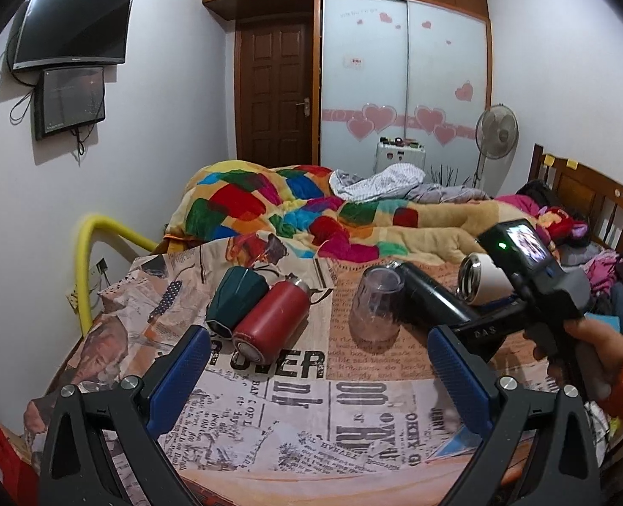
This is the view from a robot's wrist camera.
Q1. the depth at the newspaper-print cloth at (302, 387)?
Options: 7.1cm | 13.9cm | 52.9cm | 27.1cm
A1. 27.1cm

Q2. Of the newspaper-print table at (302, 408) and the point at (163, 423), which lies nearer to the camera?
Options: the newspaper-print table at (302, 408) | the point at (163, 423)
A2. the point at (163, 423)

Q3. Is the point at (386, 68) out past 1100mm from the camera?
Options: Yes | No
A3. Yes

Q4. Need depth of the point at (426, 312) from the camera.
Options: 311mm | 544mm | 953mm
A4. 311mm

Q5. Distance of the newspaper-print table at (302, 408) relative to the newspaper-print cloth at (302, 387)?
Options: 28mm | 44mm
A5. 28mm

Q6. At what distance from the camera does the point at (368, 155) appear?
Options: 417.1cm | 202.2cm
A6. 202.2cm

